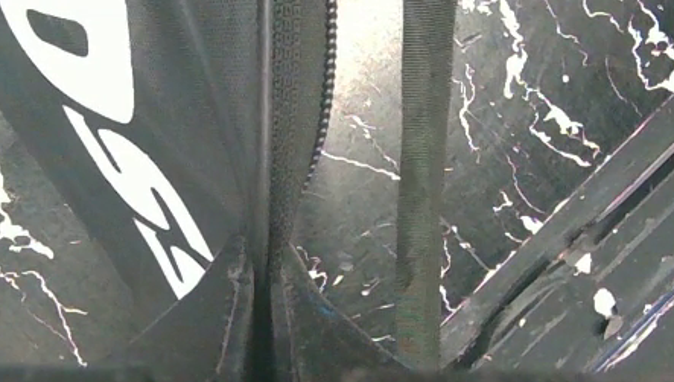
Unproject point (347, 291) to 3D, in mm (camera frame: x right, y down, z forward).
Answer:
(5, 50, 336)

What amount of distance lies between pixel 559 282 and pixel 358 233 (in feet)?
0.42

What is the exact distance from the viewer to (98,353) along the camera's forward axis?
0.30m

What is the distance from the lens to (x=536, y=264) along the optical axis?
0.37 m

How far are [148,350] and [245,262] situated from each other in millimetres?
42

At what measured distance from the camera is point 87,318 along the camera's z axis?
297 millimetres

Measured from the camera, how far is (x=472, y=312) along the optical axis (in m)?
0.37

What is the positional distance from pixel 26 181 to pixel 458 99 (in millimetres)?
203

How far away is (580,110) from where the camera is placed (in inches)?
13.74

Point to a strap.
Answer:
(422,76)

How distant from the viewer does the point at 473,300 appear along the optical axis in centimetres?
36.5

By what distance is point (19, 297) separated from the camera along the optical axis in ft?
0.93

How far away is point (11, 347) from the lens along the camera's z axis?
289mm

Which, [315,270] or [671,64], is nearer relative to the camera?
[315,270]

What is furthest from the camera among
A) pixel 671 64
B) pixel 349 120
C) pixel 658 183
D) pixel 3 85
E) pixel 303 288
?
pixel 658 183

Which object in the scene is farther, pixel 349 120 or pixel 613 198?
pixel 613 198

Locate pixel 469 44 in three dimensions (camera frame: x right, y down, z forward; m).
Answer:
(0.062, -0.069, 0.319)

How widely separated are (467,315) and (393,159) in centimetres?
10.3
